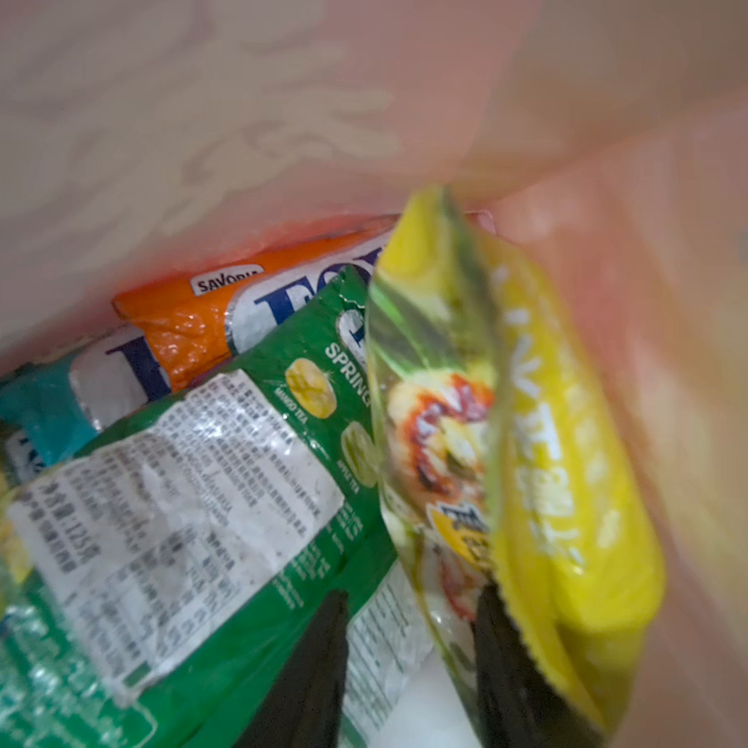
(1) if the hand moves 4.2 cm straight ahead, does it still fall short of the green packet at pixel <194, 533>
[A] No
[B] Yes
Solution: A
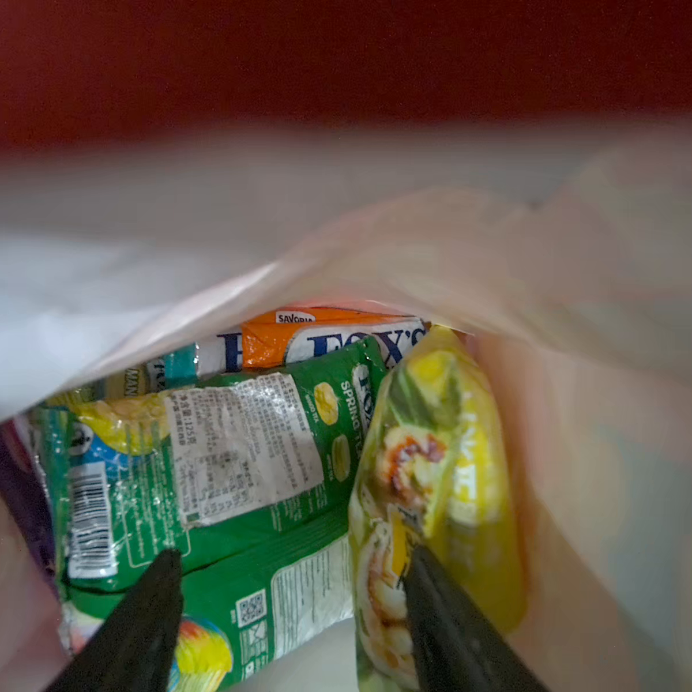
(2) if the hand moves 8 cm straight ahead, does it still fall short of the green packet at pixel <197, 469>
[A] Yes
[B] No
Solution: B
